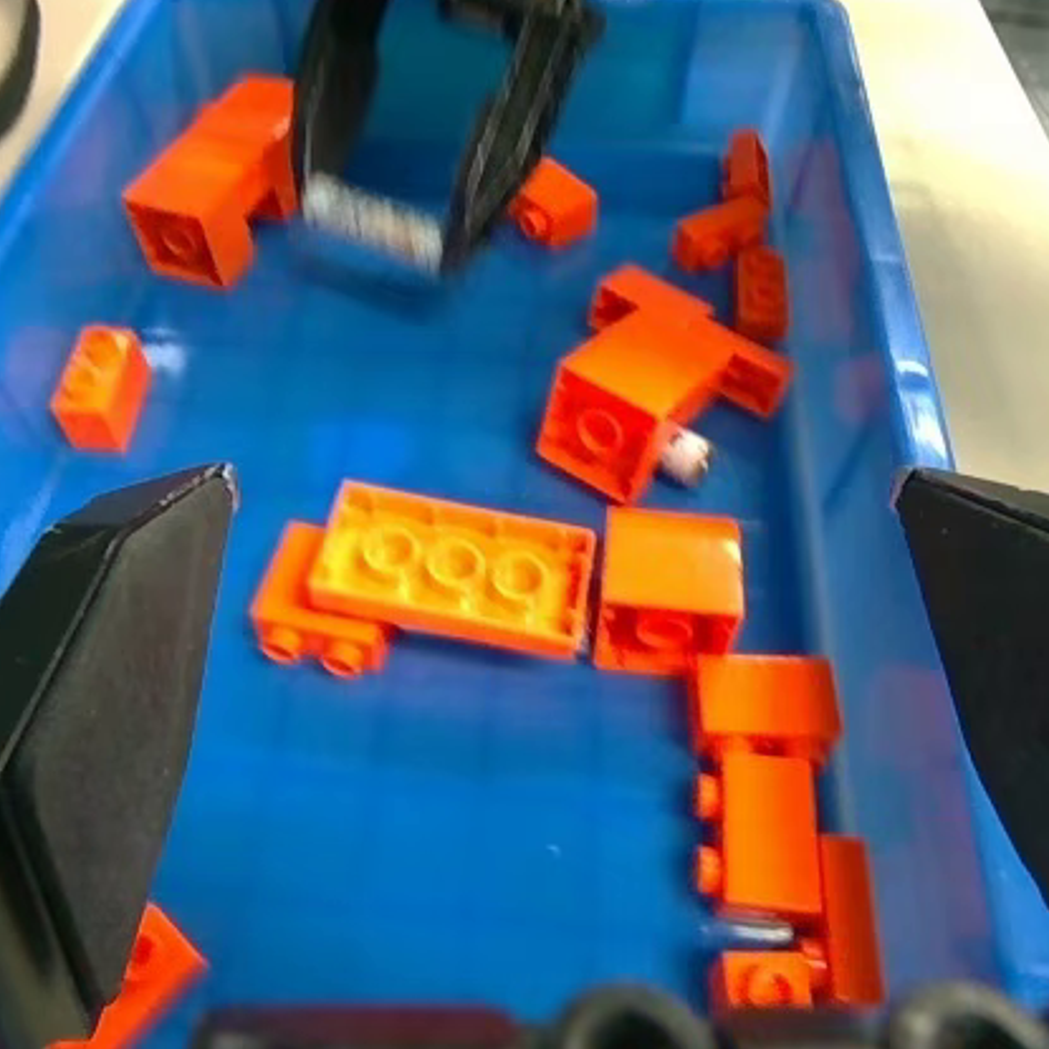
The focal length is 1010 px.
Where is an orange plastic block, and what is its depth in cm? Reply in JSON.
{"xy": [415, 562], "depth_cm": 22.1}
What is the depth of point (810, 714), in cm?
20.8
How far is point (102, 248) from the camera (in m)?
0.29
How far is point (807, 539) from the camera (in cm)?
24.1
